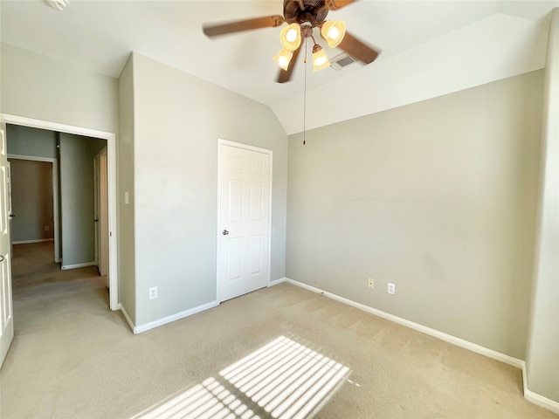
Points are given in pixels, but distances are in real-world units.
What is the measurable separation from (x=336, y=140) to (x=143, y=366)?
3.13 m

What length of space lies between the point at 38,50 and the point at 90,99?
500mm

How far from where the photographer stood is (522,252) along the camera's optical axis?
191 centimetres

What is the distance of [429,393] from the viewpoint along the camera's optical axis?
1.65m

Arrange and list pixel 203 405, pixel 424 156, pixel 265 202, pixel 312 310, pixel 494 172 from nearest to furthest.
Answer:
1. pixel 203 405
2. pixel 494 172
3. pixel 424 156
4. pixel 312 310
5. pixel 265 202

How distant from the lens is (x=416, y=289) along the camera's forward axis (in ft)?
8.06

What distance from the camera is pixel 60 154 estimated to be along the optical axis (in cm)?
405

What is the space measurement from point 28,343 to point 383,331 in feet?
11.0

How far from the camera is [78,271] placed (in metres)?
4.05

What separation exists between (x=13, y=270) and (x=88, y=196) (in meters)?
1.70

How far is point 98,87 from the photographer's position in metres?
2.53

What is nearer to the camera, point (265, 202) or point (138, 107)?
point (138, 107)

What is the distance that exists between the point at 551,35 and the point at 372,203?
5.90ft

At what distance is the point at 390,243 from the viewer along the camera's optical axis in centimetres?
264

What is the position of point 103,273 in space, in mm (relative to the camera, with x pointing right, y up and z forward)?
(-2967, -1082, 3887)

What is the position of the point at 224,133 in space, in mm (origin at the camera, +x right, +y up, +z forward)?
(-690, 955, 2916)

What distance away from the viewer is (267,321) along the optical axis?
2.57 meters

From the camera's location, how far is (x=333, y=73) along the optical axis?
2490mm

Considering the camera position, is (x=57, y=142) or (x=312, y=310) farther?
(x=57, y=142)

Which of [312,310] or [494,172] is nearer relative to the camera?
[494,172]

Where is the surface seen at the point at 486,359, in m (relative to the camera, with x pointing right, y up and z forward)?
(1.82, -1.31, 2.02)

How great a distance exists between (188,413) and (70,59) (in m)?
3.29

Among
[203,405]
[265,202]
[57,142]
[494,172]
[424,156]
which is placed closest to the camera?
[203,405]
